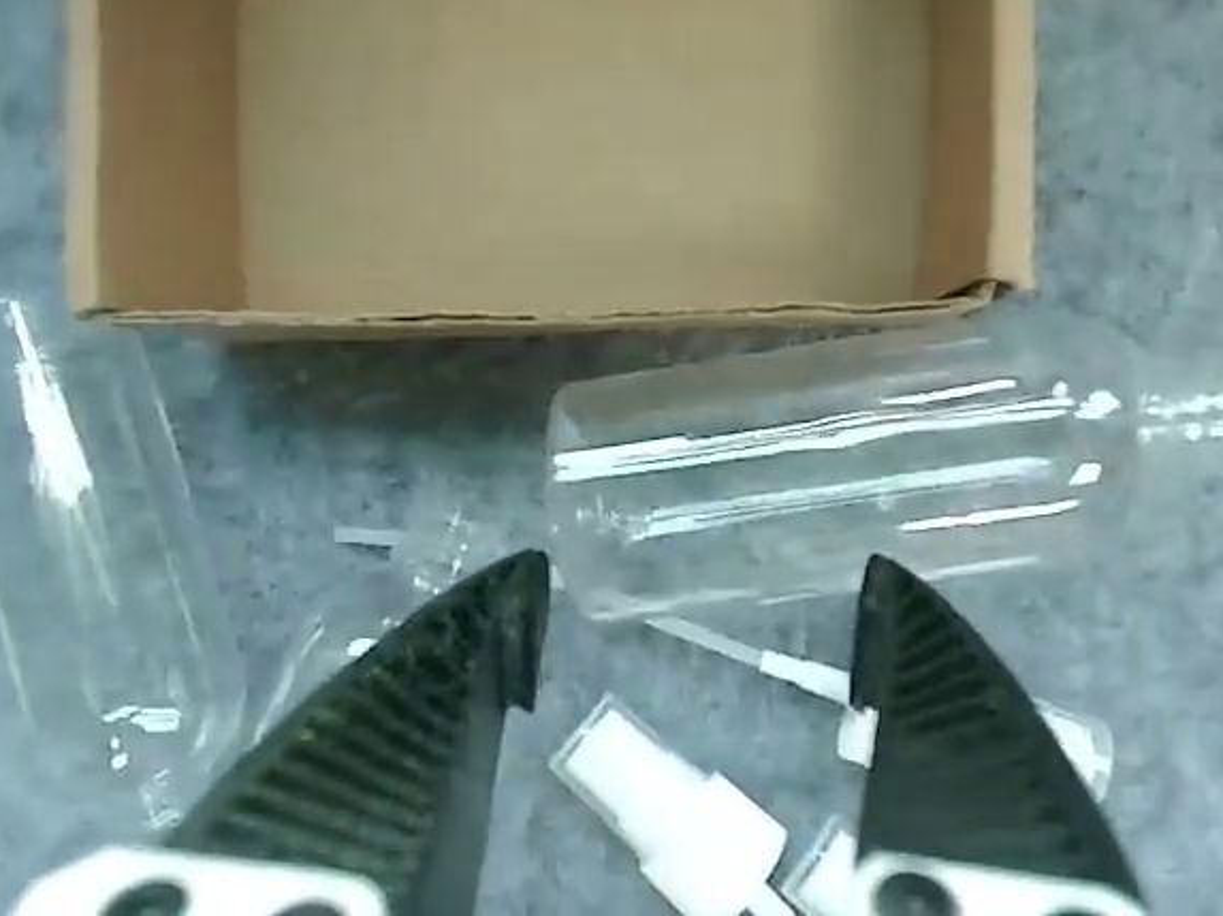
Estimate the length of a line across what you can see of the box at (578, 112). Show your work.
Physical size ≈ 15.7 cm
Endpoints: (67, 112), (1031, 112)
Apparent size = 1031 − 67 = 964 px
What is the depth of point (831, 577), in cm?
18.2
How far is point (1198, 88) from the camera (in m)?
0.174
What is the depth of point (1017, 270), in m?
0.143
